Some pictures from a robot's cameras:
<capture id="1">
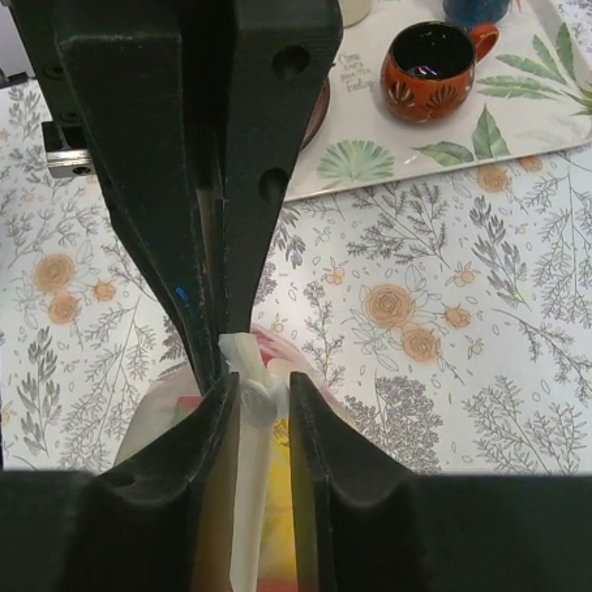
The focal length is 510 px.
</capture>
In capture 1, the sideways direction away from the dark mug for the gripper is left.
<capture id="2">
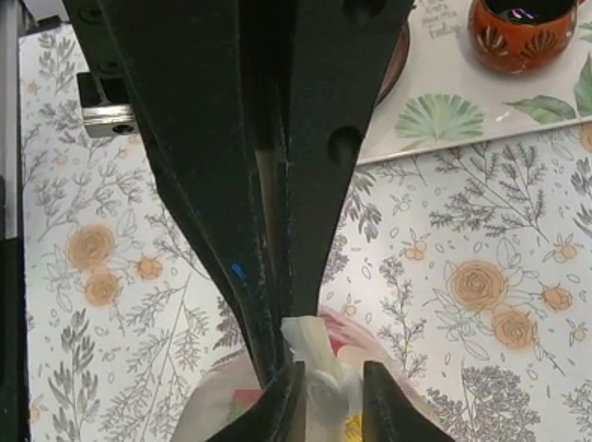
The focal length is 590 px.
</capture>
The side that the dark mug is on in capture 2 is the right.
